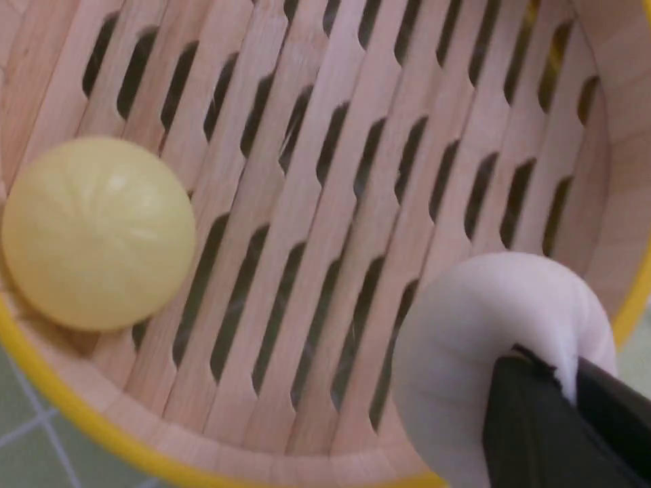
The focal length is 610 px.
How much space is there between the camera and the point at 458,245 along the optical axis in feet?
0.74

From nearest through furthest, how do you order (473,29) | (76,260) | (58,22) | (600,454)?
(600,454) < (76,260) < (58,22) < (473,29)

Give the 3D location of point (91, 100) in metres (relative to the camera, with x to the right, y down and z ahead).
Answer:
(-0.082, -0.050, 0.213)

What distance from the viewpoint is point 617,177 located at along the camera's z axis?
218 mm

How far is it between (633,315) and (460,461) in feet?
0.33

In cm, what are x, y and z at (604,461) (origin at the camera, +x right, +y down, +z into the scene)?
(4.0, 3.1, 8.9)

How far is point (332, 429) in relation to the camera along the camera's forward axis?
21.3cm

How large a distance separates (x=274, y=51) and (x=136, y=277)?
0.327ft

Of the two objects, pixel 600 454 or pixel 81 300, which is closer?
pixel 600 454

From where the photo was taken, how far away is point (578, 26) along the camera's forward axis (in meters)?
0.23

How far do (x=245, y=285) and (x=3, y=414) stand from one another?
102mm

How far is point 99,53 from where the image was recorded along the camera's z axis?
0.716 ft

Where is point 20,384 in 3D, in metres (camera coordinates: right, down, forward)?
(-0.113, 0.052, 0.224)

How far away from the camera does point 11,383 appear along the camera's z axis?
224 mm

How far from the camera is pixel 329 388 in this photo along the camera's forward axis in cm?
21.6

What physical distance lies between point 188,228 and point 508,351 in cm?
11.5

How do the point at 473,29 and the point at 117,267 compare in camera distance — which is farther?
the point at 473,29

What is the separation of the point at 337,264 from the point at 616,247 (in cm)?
9.4

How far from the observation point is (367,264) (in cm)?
22.3

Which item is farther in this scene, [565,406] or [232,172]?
[232,172]

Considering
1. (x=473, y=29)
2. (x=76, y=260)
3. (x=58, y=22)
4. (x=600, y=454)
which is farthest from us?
(x=473, y=29)

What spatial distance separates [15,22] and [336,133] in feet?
0.37

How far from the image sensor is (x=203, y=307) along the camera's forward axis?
0.21 m
